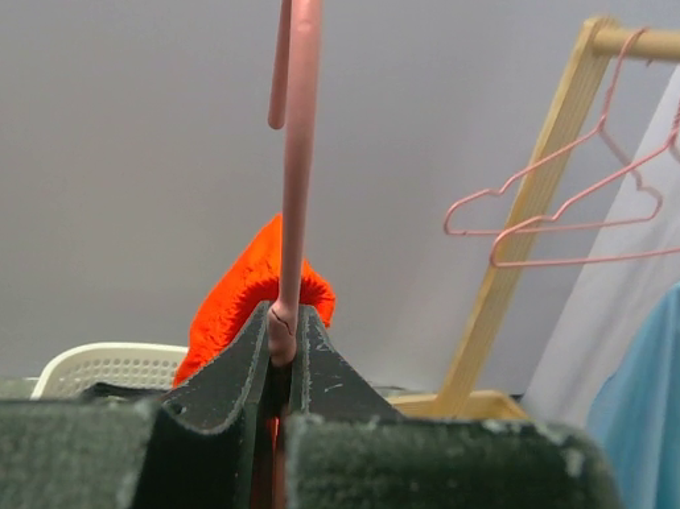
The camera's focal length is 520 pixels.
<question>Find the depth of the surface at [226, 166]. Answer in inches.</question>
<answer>roughly 25.2 in</answer>
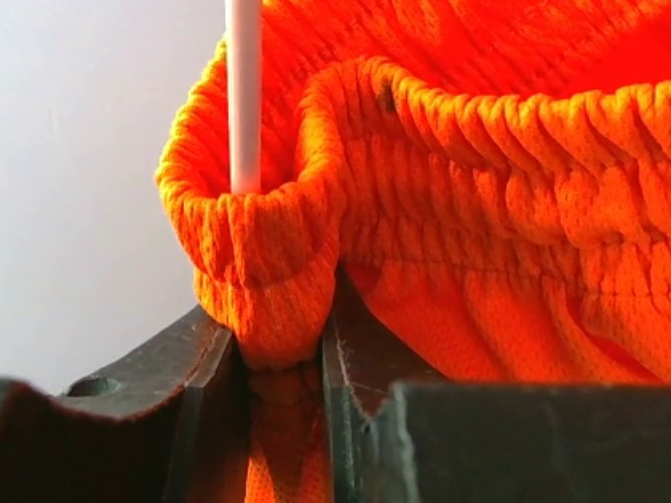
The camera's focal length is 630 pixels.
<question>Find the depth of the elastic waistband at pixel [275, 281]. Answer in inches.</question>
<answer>roughly 4.0 in</answer>
